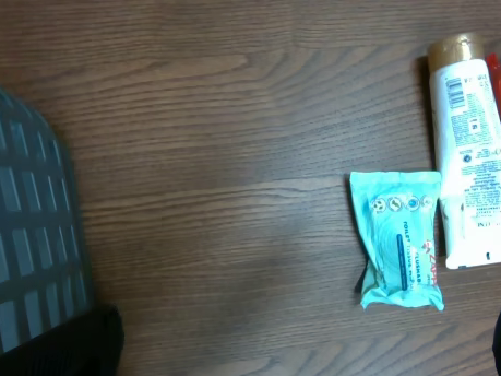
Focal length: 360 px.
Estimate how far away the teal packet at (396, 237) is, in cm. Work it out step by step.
True size ≈ 12.1 cm
Edges: (395, 172), (398, 305)
Size in the image = √((398 - 395)² + (305 - 172)²) = 133 px
Distance = focal length × true size / size in the image = 360 × 12.1 / 133 = 32.8 cm
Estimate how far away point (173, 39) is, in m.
0.327
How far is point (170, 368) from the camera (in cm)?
32.0
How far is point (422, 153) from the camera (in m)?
0.352
